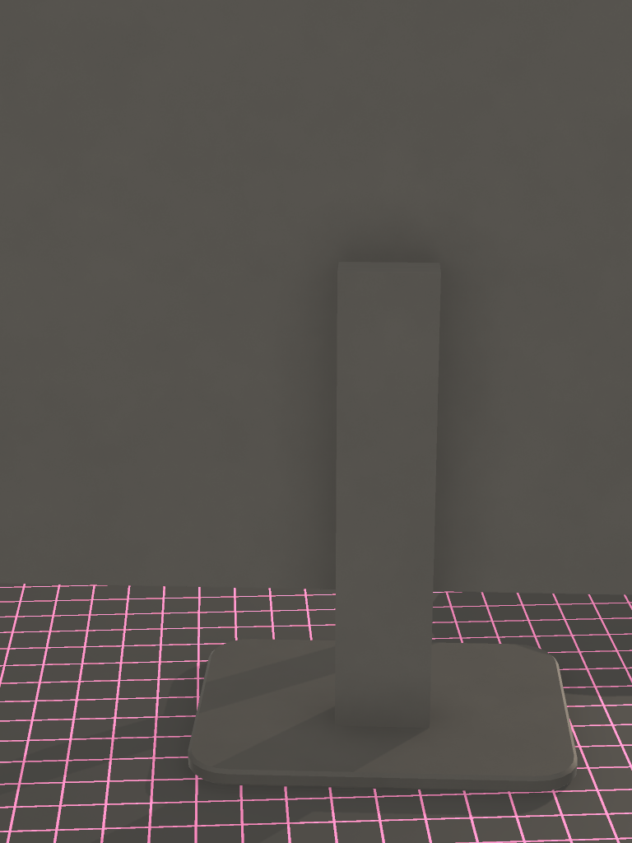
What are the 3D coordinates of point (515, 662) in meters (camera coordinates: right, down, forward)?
(0.125, 0.151, 1.097)

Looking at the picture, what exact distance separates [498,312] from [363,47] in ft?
0.530

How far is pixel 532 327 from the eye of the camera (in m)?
0.965

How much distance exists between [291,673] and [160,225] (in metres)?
0.299

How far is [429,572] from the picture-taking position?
0.985 metres

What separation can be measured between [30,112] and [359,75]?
0.580 feet

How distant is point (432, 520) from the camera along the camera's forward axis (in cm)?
97.5

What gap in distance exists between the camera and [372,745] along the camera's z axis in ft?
3.269

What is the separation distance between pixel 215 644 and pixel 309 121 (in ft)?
1.231

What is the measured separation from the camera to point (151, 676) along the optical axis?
1100 mm

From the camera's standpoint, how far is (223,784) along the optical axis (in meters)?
0.974

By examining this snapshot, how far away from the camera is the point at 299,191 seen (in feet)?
3.105

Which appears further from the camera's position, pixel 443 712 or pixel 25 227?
pixel 443 712

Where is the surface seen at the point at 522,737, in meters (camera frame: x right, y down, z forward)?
(0.119, 0.181, 1.006)

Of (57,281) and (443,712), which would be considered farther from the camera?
(443,712)

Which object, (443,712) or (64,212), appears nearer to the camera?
(64,212)

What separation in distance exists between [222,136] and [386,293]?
0.122 metres

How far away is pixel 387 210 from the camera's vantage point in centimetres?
94.8

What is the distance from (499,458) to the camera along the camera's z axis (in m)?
0.990

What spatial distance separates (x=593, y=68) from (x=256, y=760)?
41.9 centimetres

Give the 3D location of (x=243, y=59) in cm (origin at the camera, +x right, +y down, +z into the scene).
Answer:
(-3.8, -19.1, 92.5)
